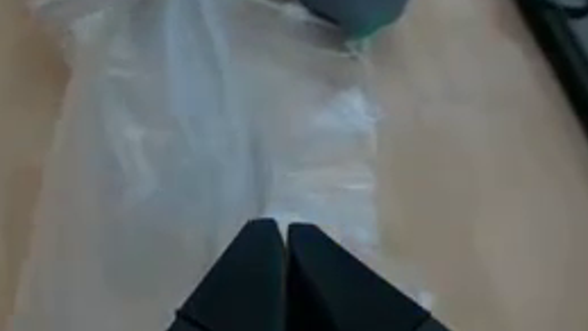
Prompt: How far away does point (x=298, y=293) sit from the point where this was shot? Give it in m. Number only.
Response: 0.086

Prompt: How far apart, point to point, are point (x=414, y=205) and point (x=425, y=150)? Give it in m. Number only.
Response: 0.042

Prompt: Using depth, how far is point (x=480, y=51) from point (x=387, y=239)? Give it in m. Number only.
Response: 0.182

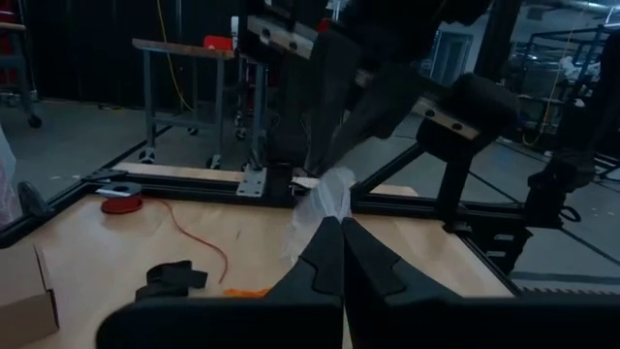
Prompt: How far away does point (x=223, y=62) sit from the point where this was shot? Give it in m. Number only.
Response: 2.555

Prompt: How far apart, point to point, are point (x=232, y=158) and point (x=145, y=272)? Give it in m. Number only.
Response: 2.569

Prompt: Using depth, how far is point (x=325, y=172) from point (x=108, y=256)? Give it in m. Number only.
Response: 0.411

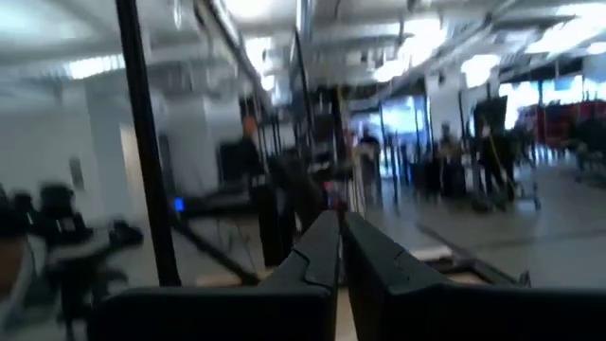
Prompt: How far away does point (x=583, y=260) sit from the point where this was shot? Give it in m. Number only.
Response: 2.319

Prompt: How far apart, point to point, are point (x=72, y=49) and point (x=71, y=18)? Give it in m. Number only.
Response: 0.431

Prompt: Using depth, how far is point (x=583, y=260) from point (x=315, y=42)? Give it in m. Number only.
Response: 3.631

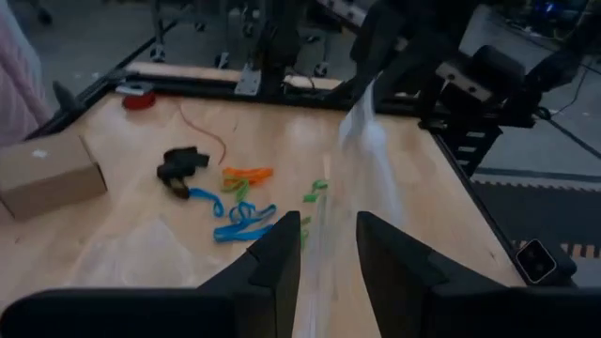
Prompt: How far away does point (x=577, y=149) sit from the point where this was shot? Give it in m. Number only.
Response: 2.092

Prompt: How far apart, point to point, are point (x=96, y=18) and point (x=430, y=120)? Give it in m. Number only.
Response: 4.085

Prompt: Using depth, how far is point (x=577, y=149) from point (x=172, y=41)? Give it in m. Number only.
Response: 3.521

